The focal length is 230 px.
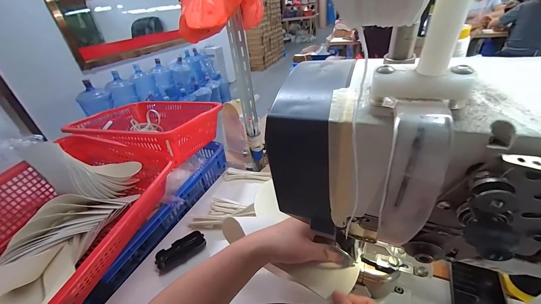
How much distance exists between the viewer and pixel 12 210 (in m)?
0.50

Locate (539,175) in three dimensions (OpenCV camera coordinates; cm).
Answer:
(13.6, 1.2, 11.5)

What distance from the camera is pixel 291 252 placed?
0.29 m

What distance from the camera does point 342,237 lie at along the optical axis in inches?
11.50

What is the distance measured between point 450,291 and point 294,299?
0.908 ft

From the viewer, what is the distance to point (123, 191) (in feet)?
1.96

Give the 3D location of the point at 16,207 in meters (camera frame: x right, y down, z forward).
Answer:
(-0.565, 0.123, 0.507)

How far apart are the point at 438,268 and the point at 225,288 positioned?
1.330 ft

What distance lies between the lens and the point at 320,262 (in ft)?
1.00

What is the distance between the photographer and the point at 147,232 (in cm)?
55.4

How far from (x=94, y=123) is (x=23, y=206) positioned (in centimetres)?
35.2

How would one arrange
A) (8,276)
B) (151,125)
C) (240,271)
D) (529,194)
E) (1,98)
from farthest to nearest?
(1,98), (151,125), (8,276), (240,271), (529,194)

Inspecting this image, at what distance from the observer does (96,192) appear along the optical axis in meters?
0.54

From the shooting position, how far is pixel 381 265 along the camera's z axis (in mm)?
284

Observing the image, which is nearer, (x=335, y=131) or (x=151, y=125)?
(x=335, y=131)

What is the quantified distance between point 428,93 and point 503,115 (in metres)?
0.04

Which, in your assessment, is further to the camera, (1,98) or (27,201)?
(1,98)

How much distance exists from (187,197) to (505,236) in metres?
0.71

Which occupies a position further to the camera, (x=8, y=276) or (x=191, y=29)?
(x=191, y=29)

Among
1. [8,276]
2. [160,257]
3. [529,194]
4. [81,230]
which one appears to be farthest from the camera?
[160,257]

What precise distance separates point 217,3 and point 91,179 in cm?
48.3

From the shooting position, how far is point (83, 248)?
460mm

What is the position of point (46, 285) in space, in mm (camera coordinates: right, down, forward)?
(-416, 248, 423)
